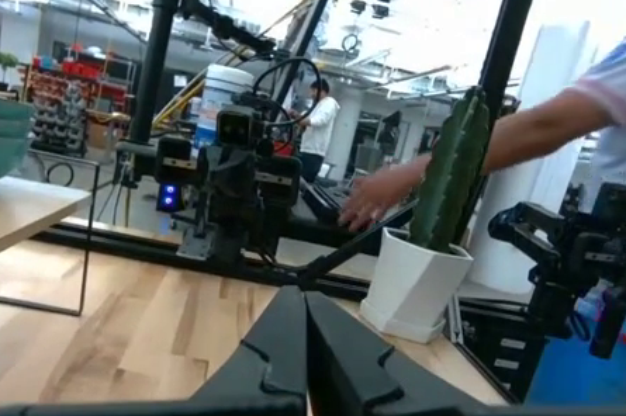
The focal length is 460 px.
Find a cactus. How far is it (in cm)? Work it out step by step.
Location: (431, 241)
Endpoints: (431, 159), (481, 178)
Size in pixels = sqrt((481 - 431)**2 + (178 - 159)**2) = 53 px
True size ~ 8.0 cm
Distance from the camera = focal length * true size / size in pixels = 460 * 8.0 / 53 = 69.4 cm
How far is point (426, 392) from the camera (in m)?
0.06
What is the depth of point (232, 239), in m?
0.81
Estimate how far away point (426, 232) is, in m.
0.75
